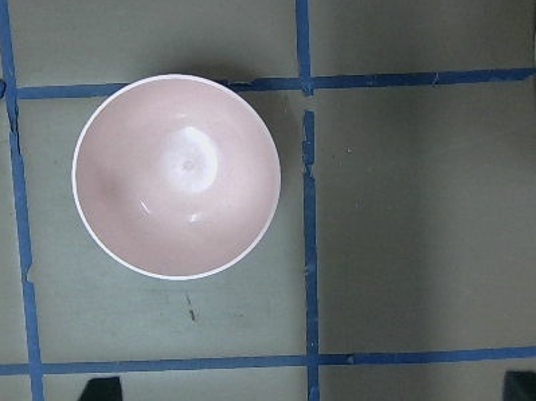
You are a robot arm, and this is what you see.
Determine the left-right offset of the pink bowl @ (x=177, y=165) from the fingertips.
My estimate is 7.9 centimeters to the left.
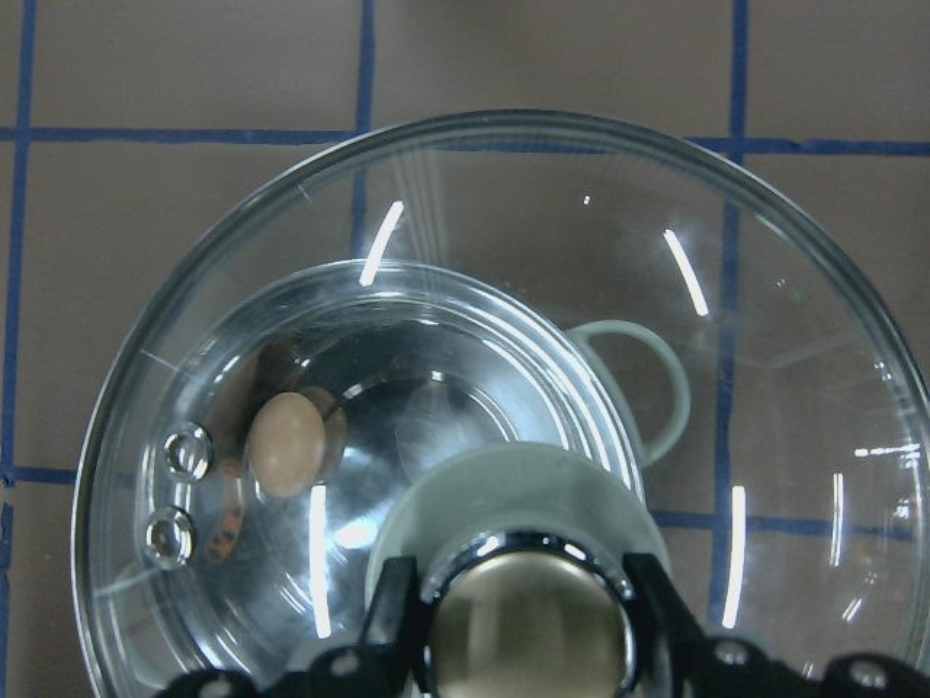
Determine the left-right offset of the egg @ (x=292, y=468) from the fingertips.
My estimate is 7.8 centimeters to the left.
